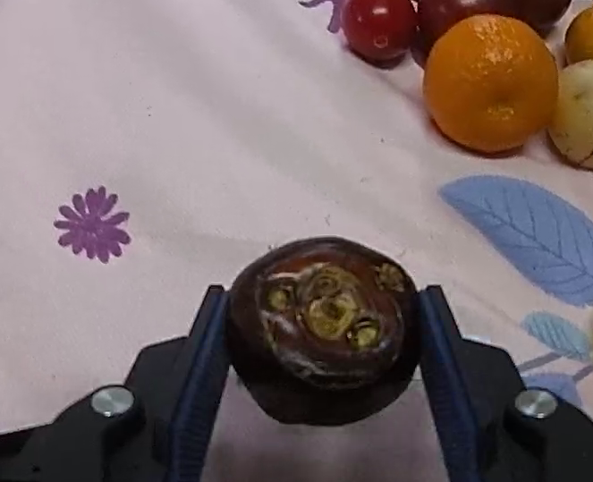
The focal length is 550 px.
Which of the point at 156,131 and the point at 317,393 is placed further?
the point at 156,131

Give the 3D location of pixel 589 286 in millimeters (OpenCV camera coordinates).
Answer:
(93, 17, 158)

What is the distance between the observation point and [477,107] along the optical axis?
0.531 ft

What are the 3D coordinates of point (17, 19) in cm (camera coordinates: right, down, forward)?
(-12.9, -9.6, 21.2)

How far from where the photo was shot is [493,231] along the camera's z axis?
0.551ft

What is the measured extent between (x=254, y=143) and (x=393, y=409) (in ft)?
0.320

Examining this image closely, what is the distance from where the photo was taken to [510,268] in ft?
0.529

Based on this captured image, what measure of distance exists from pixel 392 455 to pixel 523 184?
10.0 cm

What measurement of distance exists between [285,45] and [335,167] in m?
0.063

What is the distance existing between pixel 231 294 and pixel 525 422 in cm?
6.2

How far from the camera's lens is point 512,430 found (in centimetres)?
7.5

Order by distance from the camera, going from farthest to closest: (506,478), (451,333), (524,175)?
(524,175) > (451,333) > (506,478)

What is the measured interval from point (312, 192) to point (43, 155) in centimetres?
9.5

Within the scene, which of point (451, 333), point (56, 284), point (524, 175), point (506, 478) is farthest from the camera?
point (524, 175)

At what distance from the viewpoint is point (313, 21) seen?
21.5 cm

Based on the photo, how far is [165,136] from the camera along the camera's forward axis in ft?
0.603

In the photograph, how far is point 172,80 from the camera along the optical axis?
19.7cm

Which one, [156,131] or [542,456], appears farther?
[156,131]

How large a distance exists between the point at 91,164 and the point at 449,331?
0.433 ft

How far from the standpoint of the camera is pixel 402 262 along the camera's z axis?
162mm

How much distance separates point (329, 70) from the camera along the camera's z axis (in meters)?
0.201

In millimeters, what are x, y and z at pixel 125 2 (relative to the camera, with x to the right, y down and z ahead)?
(-77, -103, 218)
